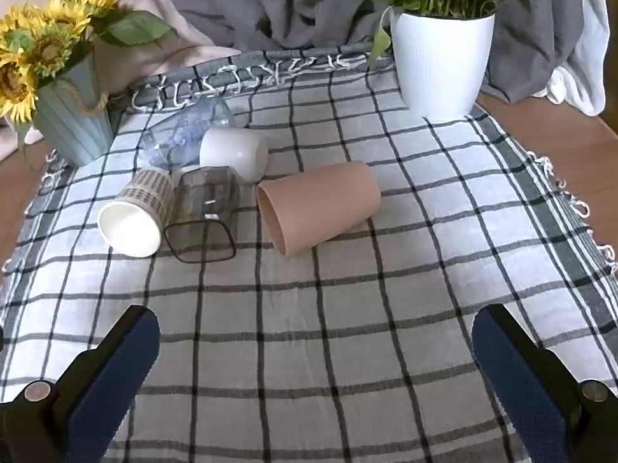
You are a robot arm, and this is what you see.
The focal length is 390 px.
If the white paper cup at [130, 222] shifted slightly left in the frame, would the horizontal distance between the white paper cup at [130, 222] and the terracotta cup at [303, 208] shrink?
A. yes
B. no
B.
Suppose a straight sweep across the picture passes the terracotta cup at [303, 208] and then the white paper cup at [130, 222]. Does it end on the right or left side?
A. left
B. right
A.
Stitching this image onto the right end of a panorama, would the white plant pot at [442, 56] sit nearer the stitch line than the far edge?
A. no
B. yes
A.
